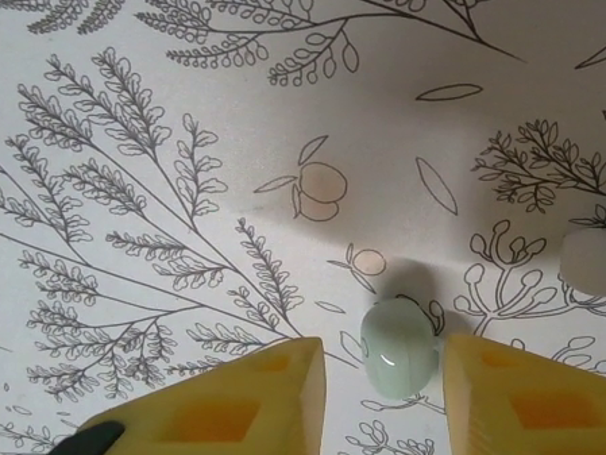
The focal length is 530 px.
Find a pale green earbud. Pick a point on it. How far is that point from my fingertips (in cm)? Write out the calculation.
Where the fingertips would meet: pixel (384, 359), depth ≈ 9.3 cm
Pale green earbud: pixel (398, 355), depth ≈ 10.4 cm
Ahead = object depth - fingertip depth = 10.4 - 9.3 = 1.1 cm
Right of the fingertips ≈ 0.3 cm
Down from the fingertips ≈ 0.3 cm
Straight-line distance = √(ahead² + right² + down²) = √(1.1² + 0.3² + 0.3²) = 1.2 cm
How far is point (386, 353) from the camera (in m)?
0.105
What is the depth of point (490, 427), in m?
0.061
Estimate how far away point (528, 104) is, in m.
0.089
